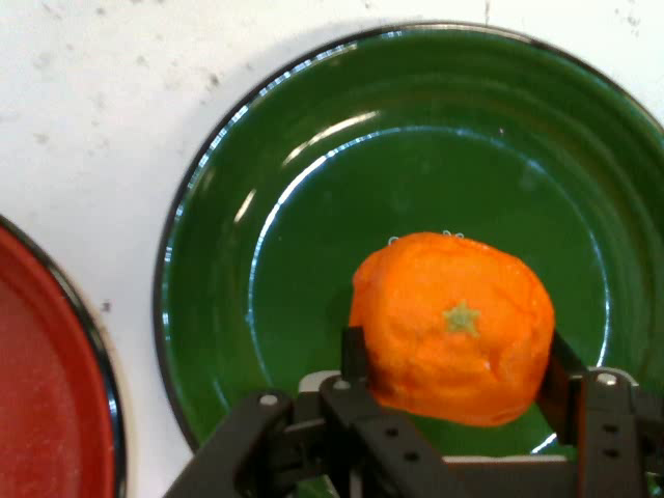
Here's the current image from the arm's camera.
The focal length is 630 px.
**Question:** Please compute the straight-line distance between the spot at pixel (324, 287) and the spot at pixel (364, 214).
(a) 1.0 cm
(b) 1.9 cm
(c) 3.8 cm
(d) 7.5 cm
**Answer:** (c)

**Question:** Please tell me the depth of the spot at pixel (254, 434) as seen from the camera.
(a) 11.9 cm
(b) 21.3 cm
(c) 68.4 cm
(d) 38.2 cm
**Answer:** (a)

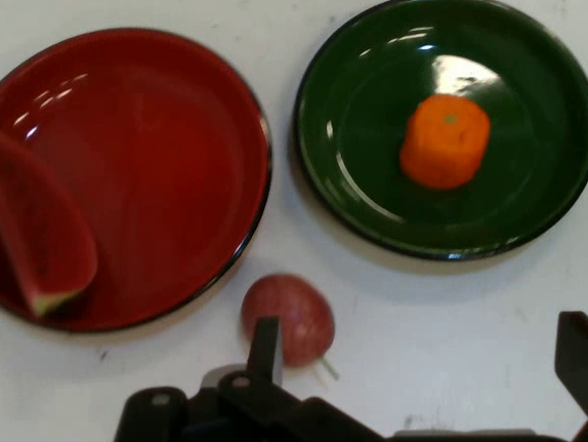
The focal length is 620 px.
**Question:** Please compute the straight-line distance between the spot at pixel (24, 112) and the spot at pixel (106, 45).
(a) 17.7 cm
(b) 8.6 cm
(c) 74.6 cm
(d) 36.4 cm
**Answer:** (b)

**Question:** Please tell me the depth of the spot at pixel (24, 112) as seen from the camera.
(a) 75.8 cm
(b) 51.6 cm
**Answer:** (b)

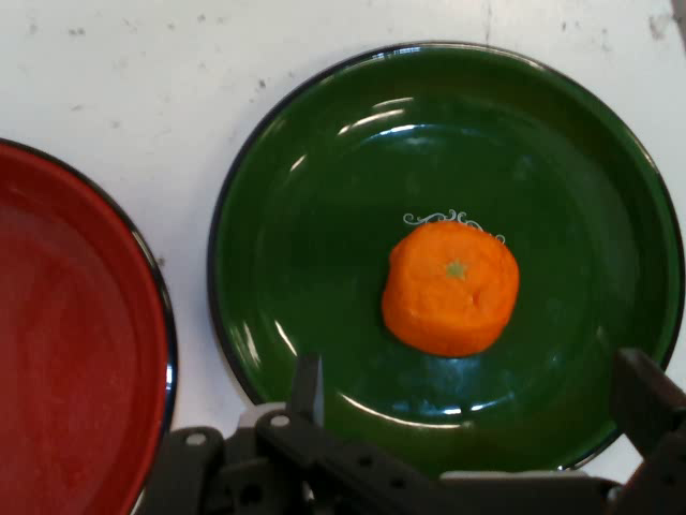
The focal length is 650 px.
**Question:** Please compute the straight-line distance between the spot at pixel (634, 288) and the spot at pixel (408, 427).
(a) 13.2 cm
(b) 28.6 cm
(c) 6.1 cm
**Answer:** (a)

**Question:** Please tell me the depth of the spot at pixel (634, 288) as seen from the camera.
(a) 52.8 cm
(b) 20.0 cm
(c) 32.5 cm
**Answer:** (c)

